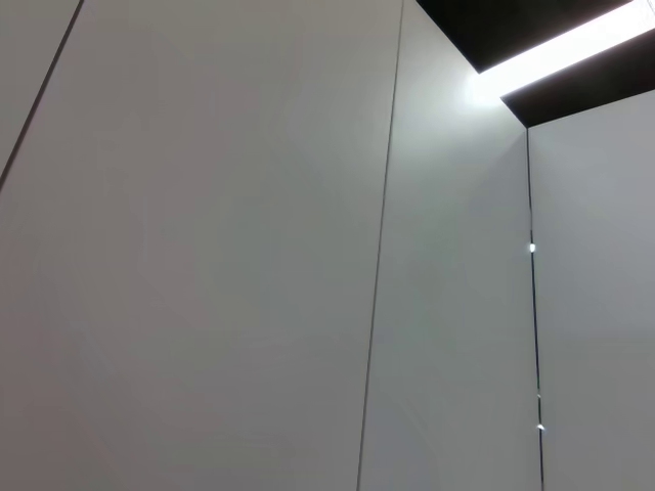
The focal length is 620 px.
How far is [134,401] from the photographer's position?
45.2cm

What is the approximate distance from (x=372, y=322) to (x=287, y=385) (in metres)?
0.148

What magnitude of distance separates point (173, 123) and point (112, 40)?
8.1cm

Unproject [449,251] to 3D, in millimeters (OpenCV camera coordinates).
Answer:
(173, 4, 837)

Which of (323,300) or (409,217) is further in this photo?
(409,217)

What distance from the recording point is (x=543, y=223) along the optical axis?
1.056m

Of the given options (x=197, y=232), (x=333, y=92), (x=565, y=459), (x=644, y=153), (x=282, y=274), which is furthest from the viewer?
(x=644, y=153)

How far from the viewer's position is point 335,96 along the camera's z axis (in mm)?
723

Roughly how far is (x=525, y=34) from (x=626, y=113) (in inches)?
95.09

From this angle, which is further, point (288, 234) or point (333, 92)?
point (333, 92)

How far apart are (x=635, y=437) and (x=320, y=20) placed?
0.666 metres

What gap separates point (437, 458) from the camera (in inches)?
27.69

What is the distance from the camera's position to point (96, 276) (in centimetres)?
45.6

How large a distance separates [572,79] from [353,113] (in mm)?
2900

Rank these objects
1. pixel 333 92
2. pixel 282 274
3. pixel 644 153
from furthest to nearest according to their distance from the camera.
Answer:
pixel 644 153 → pixel 333 92 → pixel 282 274

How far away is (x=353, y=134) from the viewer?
73.1 cm

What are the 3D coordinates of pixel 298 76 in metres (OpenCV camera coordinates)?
(-0.024, -0.188, 0.682)

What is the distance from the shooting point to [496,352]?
86.8 centimetres

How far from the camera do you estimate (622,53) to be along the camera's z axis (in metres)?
3.033

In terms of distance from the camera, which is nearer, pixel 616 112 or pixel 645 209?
pixel 645 209

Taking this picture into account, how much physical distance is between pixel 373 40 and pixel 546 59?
2.275 metres

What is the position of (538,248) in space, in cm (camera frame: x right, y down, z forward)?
(36.3, -0.1, 104.4)

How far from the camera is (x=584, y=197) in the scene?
1.019 m
